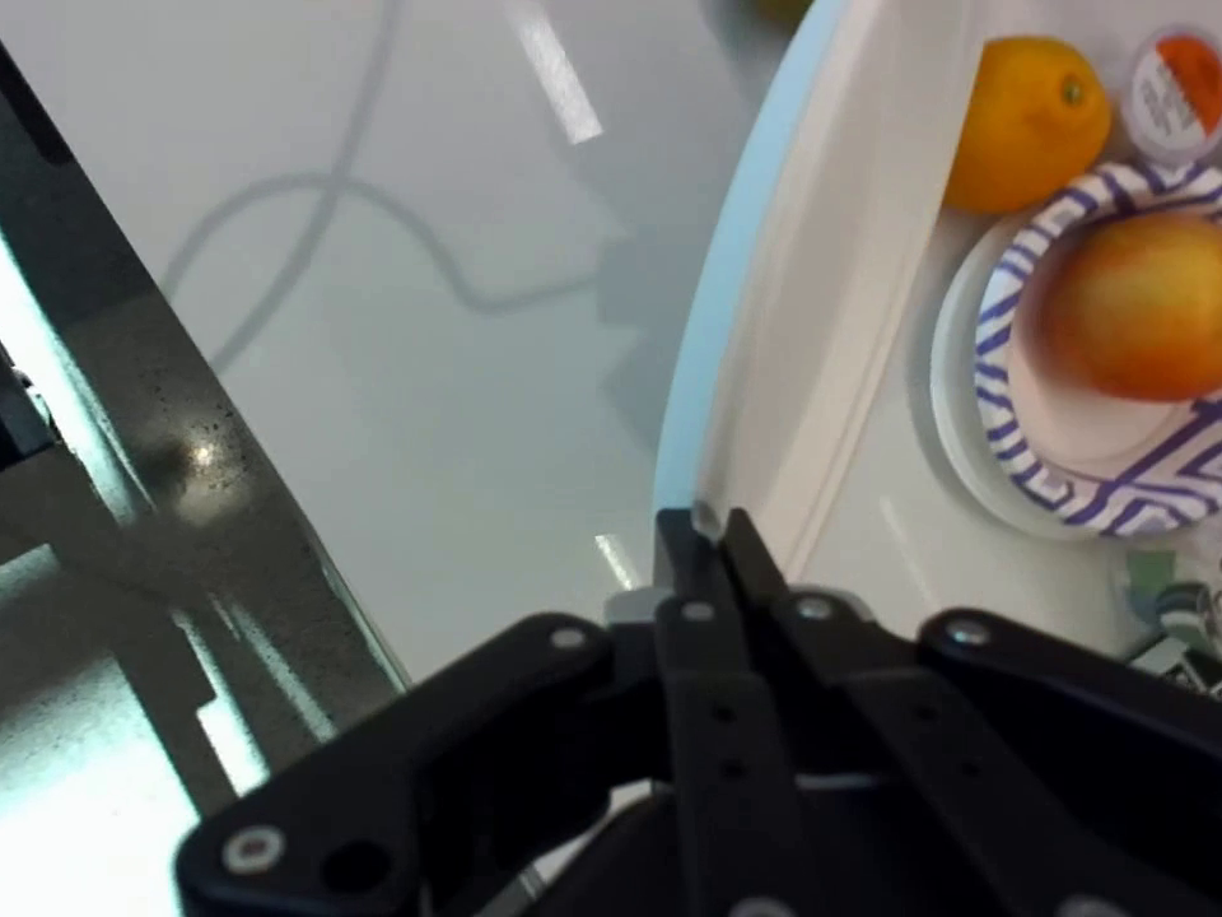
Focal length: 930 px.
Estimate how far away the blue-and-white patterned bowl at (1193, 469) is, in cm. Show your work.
Actual span ≈ 14.4 cm
Edges: (1141, 166), (1141, 534)
Apparent span = 534 − 166 = 368 px
Depth = focal length × actual span ÷ apparent span = 930 × 14.4 ÷ 368 = 36.4 cm
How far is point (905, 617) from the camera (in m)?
0.385
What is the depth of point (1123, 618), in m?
0.407
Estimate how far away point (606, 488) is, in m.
0.361
